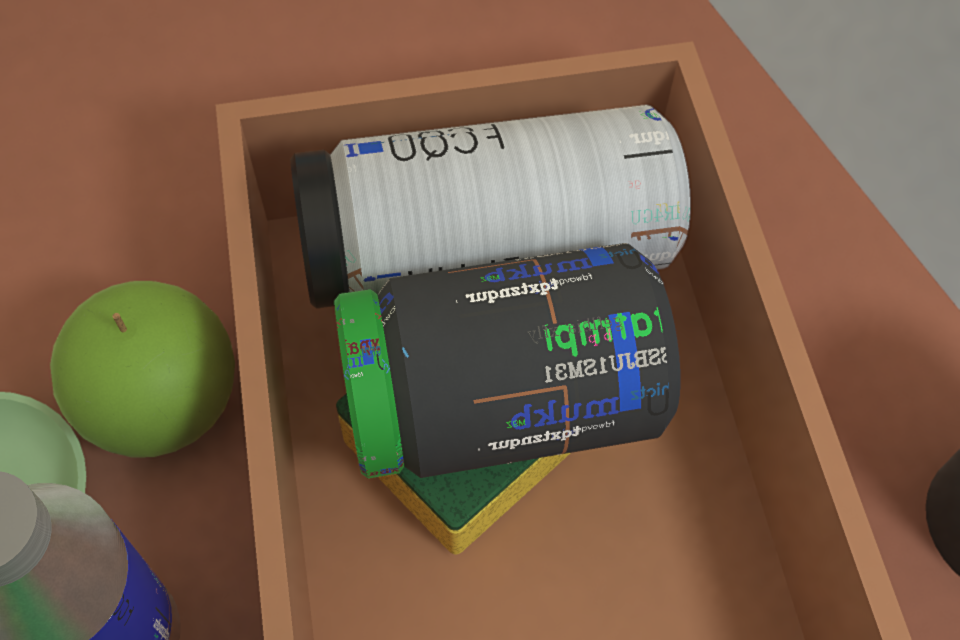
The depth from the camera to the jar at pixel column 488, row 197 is 410 millimeters.
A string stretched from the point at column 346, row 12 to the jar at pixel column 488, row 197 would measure 223 millimeters.
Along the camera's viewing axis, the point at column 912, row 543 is 451 millimeters out.
